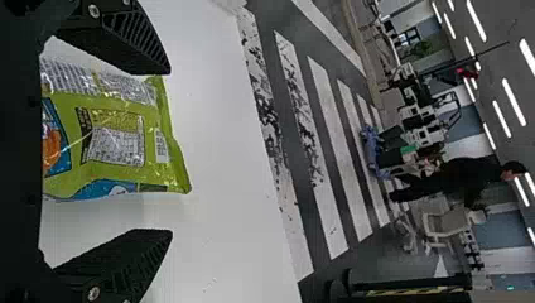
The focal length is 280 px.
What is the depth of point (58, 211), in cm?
26.8
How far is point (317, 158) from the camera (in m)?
2.68
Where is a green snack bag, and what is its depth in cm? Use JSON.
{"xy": [112, 154], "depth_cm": 26.7}
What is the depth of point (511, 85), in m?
6.28
